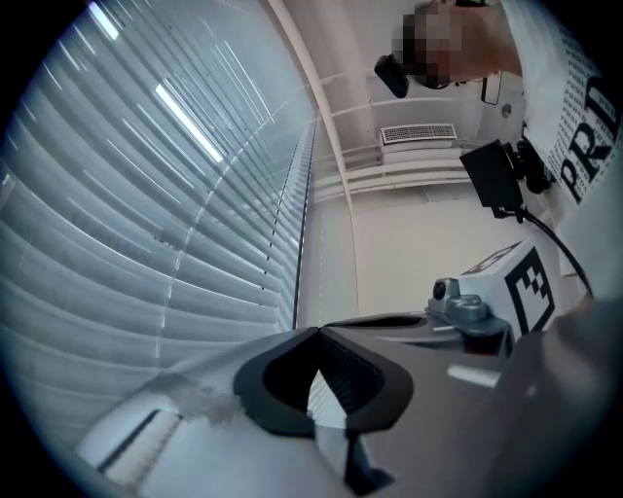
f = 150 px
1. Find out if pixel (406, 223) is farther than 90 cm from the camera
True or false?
true
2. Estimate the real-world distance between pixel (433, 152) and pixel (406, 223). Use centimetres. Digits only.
109.7
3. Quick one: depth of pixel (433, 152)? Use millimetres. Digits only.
1450
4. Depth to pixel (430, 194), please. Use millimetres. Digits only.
1981
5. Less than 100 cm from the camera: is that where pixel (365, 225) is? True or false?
false
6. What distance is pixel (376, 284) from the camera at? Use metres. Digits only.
1.742
